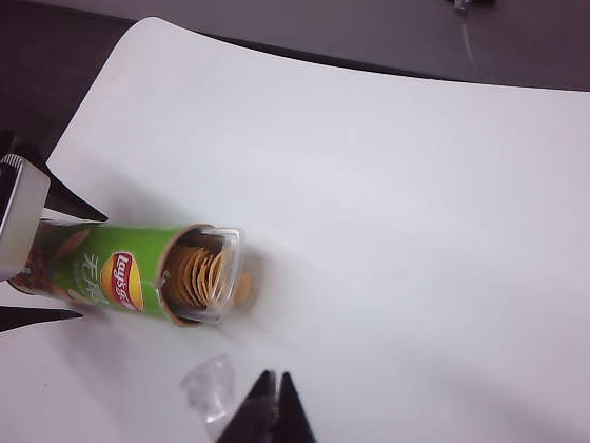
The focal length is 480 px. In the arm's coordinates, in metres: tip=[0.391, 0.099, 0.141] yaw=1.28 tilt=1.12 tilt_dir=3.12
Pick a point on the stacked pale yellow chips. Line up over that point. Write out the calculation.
Stacked pale yellow chips: pixel (200, 275)
Spot straight below the gripper: (487, 432)
Error right in the picture ~ -0.158 m
Error up in the picture ~ 0.089 m
Picture right, in the arm's axes = (cos(yaw), sin(yaw)) = (cos(1.28), sin(1.28)) = (0.287, 0.958)
Picture up, in the arm's axes = (-sin(yaw), cos(yaw)) = (-0.958, 0.287)
Move = error right * picture right + error up * picture up = -0.158 * (0.287, 0.958) + 0.089 * (-0.958, 0.287) = (-0.131, -0.126) m
Goal = tip + move = (0.391, 0.099) + (-0.131, -0.126) = (0.260, -0.027) m
Distance to move = sqrt((-0.131)**2 + (-0.126)**2) = 0.182 m
Already lined up (within 0.02 m)? 0.182 >= 0.02, so no
